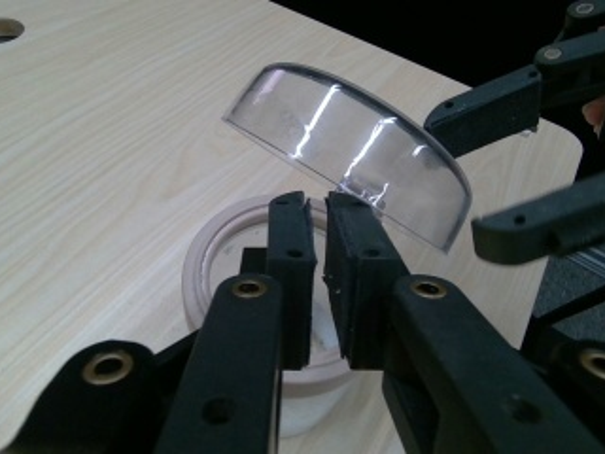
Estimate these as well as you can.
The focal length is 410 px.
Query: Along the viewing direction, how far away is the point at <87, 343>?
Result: 21.7 cm.
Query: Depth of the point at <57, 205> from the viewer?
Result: 26.9 cm.
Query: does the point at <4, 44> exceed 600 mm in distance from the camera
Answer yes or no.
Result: No.
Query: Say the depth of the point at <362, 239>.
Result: 8.8 cm.
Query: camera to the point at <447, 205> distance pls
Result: 11.6 cm.
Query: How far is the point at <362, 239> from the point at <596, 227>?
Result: 7.0 cm.
